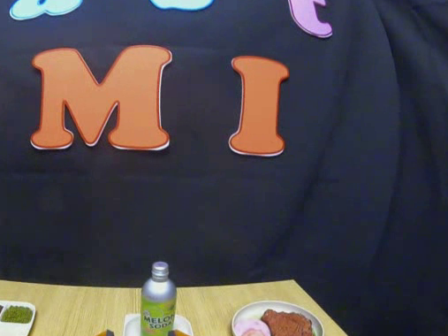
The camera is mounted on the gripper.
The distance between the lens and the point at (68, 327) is 43.3 cm.
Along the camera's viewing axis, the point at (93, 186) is 68.3 cm out.
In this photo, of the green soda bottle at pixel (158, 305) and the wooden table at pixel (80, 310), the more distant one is the wooden table.
